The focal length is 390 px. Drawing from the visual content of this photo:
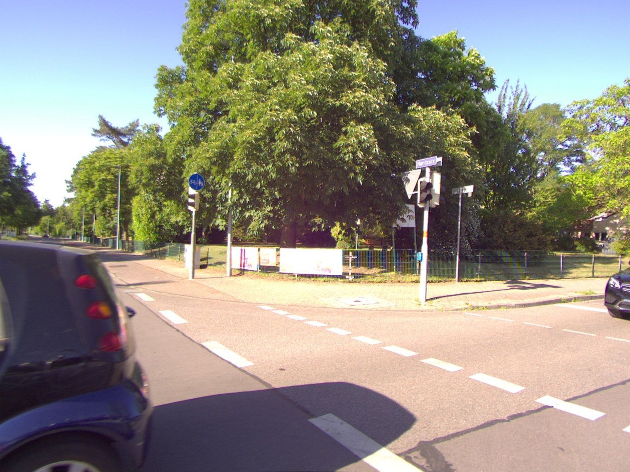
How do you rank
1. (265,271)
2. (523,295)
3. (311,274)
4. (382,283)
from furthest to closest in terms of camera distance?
(265,271), (311,274), (382,283), (523,295)

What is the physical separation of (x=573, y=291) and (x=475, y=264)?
4.80 metres

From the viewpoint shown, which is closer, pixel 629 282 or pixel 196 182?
pixel 629 282

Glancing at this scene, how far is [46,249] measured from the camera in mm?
1819

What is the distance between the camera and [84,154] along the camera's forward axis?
4893 centimetres

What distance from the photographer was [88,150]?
4911 centimetres

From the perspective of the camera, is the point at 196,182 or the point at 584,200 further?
the point at 584,200

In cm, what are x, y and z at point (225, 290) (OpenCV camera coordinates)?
(-248, 144, 1071)

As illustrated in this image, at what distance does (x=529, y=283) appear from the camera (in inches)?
485

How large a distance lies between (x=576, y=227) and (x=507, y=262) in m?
46.9

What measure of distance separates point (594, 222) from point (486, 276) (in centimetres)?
5155

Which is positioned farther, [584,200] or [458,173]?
[584,200]

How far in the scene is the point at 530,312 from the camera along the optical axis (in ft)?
27.0

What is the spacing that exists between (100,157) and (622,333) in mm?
53494

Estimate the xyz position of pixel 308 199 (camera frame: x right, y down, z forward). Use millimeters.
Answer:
(-241, -1201, 13180)

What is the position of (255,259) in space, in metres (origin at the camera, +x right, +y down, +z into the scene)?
(-2.23, 0.86, 14.42)

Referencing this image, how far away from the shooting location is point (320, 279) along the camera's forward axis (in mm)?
12538

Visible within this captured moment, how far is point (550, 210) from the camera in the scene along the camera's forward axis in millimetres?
33217

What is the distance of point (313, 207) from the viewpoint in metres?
13.1

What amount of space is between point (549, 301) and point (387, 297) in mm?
4100

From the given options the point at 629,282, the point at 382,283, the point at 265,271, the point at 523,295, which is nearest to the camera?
the point at 629,282

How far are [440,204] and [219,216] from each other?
372 inches

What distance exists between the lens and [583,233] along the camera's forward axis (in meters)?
50.9
